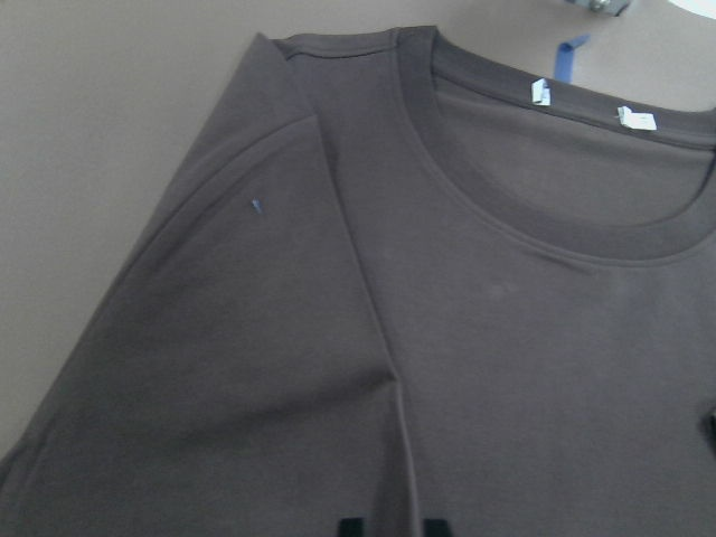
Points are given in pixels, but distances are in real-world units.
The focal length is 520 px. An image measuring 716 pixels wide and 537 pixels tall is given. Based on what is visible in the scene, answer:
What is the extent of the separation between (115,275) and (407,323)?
0.395 feet

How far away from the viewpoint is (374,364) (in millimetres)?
212

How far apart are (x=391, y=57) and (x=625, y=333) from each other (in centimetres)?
17.7

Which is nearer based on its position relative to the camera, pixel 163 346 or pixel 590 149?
pixel 163 346

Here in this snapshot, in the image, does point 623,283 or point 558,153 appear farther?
point 558,153

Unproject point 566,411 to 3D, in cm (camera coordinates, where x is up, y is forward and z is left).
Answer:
(-5.9, 21.8, -8.7)

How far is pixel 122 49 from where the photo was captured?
0.246 m

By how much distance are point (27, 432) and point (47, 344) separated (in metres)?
0.032

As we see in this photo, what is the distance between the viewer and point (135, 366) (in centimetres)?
19.8

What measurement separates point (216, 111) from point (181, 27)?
5.2cm

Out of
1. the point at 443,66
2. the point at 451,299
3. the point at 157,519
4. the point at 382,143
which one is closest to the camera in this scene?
the point at 157,519

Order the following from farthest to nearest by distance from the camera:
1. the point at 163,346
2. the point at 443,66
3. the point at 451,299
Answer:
the point at 443,66, the point at 451,299, the point at 163,346

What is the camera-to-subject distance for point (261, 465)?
0.627 feet

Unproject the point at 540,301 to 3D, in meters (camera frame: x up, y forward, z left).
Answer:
(-0.013, 0.235, -0.082)

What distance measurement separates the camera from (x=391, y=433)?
0.666 ft

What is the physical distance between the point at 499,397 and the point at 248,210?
0.133 m

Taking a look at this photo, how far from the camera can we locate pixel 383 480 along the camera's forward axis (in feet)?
0.645

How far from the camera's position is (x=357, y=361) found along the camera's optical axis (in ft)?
0.692

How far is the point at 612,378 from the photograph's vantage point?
22.7 cm

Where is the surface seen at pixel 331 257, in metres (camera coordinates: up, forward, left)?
(0.006, 0.226, 0.012)

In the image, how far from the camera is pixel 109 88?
238 millimetres

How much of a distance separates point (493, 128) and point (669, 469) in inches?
6.85
